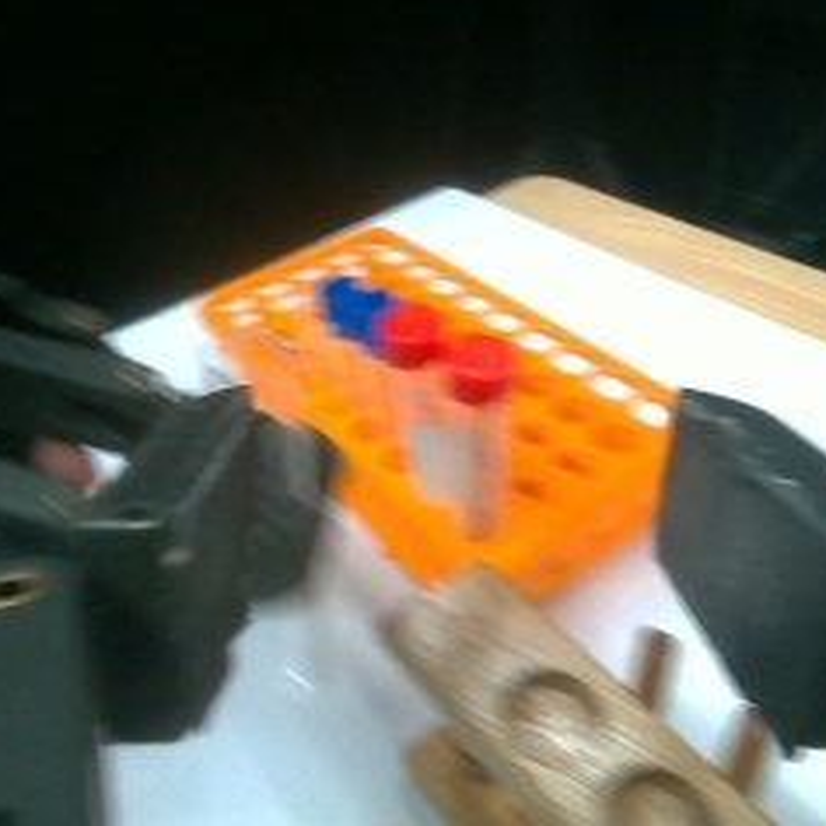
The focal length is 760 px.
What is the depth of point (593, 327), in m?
0.43
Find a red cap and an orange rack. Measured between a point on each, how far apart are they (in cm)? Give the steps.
Red cap: at (481, 362), depth ≈ 21.2 cm
Orange rack: at (589, 411), depth ≈ 30.4 cm
Gap across the image ≈ 5.7 cm
Depth gap = 30.4 − 21.2 = 9.2 cm
Total distance = √(gap across the image² + depth gap²) = √(5.7² + 9.2²) = 10.8 cm
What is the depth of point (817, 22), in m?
1.20
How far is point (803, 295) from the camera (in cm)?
45.7
